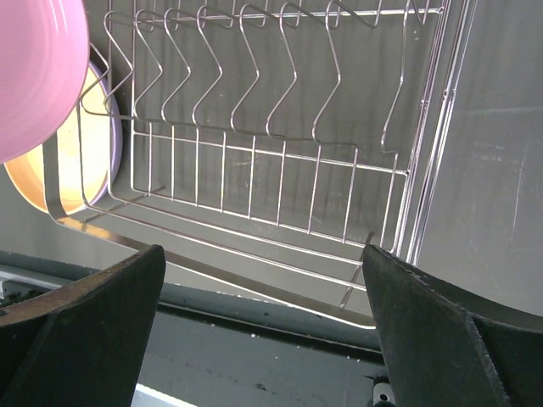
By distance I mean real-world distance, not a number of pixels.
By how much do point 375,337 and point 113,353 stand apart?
270 millimetres

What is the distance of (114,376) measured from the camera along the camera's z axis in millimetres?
101

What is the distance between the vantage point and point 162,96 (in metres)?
0.357

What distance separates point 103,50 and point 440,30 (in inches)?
13.90

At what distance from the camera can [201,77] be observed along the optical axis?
332 mm

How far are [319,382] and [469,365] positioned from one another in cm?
29.8

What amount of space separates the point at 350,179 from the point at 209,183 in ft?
0.486

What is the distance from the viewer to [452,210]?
258 mm

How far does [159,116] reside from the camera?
0.363m

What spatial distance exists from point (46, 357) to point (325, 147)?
25.6 centimetres

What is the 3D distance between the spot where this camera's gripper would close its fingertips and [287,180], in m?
0.170

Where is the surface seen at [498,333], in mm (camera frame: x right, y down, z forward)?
(43, 24, 62)

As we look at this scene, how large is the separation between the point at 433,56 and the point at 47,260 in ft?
1.880

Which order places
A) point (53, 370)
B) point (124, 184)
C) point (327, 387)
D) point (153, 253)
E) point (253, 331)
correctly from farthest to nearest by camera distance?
point (124, 184) > point (253, 331) > point (327, 387) > point (153, 253) > point (53, 370)

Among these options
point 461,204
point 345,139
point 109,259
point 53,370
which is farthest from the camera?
point 109,259

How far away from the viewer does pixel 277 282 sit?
336 mm

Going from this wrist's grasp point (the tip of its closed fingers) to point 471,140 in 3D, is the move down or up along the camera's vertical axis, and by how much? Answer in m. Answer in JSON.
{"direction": "up", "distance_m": 0.069}

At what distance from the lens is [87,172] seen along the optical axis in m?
0.404

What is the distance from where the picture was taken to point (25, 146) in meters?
0.234

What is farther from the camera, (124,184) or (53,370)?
(124,184)

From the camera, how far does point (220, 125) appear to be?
333mm

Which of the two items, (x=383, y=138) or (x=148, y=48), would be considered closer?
(x=383, y=138)

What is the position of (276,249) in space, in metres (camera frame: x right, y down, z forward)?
(0.005, 0.043, 0.331)

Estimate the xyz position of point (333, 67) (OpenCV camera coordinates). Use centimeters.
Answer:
(5.2, -11.6, 27.7)

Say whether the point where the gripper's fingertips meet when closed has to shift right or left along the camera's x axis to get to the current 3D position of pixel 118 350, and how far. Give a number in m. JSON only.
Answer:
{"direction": "left", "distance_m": 0.044}

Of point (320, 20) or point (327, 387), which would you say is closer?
point (320, 20)

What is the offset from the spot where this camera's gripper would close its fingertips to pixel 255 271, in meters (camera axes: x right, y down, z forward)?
(-0.012, 0.048, 0.196)
